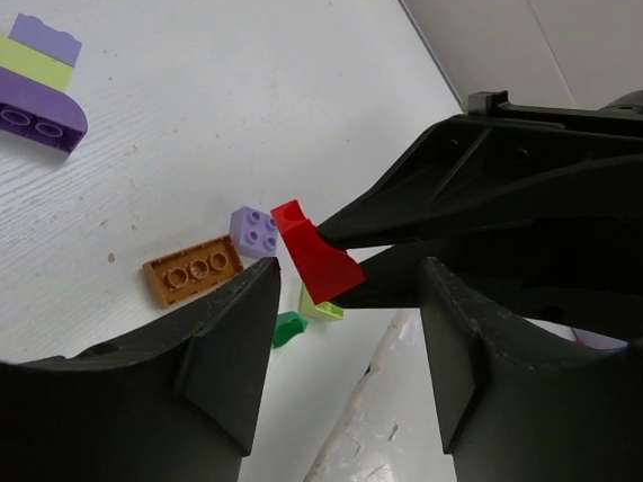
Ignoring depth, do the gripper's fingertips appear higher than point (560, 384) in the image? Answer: Yes.
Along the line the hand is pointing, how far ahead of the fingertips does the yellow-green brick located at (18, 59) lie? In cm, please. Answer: 13.4 centimetres forward.
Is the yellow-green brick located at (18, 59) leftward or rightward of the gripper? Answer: The answer is left.
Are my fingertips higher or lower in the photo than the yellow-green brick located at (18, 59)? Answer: In the photo, the fingertips appear lower than the yellow-green brick located at (18, 59).
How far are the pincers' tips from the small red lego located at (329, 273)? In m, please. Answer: 0.007 metres away.
